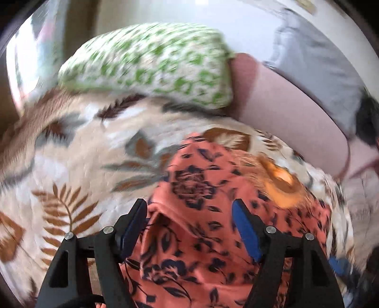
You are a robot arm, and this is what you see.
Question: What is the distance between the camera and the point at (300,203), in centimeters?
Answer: Around 26.3 cm.

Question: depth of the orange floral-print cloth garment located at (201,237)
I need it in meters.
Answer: Around 0.170 m.

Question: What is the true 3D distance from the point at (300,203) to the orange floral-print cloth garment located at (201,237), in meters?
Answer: Around 0.269 m.

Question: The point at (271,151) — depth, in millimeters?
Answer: Around 369 mm.

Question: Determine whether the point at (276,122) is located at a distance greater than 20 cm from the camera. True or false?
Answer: True.

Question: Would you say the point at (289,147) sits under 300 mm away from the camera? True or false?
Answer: False.

